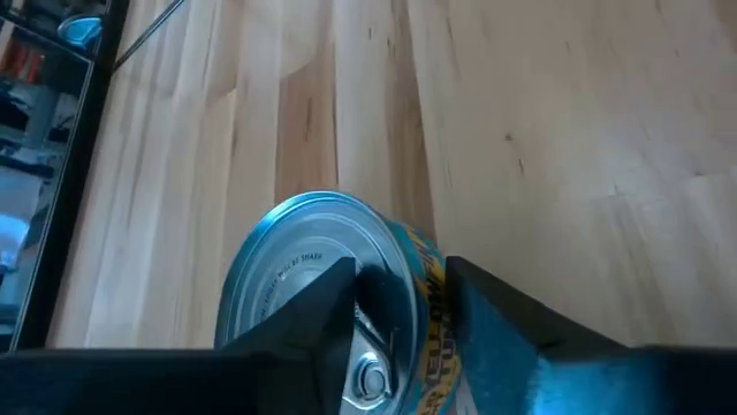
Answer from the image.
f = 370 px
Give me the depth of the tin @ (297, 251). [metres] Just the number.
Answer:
0.123
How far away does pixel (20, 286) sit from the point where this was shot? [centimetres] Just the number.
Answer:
35.9
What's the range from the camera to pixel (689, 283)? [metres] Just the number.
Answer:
0.088
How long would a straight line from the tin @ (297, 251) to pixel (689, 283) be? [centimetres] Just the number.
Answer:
10.6
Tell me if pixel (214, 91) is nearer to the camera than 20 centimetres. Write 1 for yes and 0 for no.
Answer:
0
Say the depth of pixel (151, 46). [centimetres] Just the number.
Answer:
39.0
